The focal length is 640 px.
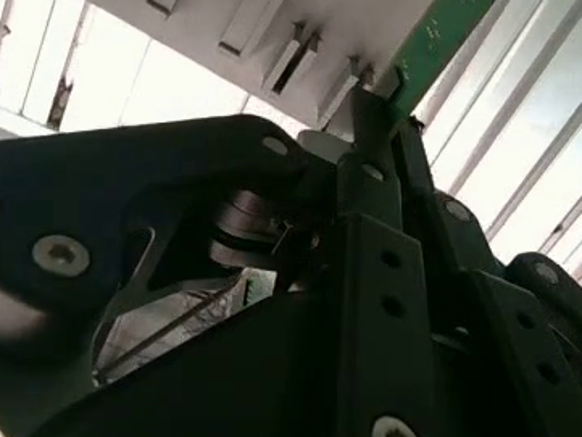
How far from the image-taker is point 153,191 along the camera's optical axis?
95mm

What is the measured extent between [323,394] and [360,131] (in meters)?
0.078

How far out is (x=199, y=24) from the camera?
1.124 feet

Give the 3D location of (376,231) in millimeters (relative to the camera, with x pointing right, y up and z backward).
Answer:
(13, -2, -99)

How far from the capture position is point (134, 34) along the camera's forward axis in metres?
0.357

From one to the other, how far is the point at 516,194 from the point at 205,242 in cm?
32.2

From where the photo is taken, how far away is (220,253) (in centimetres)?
11.5

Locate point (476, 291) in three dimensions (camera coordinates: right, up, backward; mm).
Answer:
(29, -11, -101)

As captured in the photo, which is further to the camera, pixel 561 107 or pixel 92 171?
pixel 561 107

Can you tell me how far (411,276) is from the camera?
9.4 cm

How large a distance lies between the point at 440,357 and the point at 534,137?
313mm

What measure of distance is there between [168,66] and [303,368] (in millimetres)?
313

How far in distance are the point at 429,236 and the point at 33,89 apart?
32.5cm

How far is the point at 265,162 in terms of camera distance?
112 mm

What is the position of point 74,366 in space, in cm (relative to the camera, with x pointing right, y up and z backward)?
(-2.5, -1.7, -7.7)

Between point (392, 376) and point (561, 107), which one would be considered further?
point (561, 107)

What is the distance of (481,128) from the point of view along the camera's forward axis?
0.372m

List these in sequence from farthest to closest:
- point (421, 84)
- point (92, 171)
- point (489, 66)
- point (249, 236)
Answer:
point (489, 66) > point (421, 84) > point (249, 236) > point (92, 171)

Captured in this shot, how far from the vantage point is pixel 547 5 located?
32.9 centimetres

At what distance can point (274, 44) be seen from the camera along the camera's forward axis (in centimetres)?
34.3

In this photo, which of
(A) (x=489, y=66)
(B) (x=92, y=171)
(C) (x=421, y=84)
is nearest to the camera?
(B) (x=92, y=171)

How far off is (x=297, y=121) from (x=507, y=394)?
301 mm
